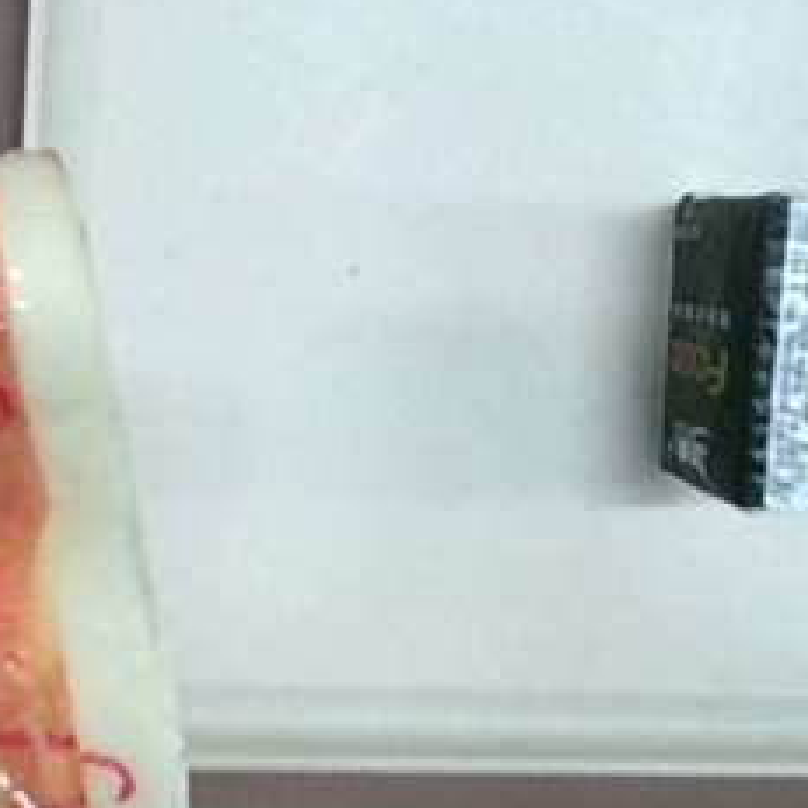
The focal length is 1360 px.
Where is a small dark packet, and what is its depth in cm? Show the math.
Pixel: (760, 267)
Endpoints: (749, 508), (767, 198)
Apparent span = sqrt((767 - 749)^2 + (508 - 198)^2) = 311 px
True span: about 7.2 cm
Depth = focal length * true span / apparent span = 1360 * 7.2 / 311 = 31.5 cm
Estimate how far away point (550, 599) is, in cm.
36.8
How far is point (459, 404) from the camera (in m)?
0.355
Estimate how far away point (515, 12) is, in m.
0.341
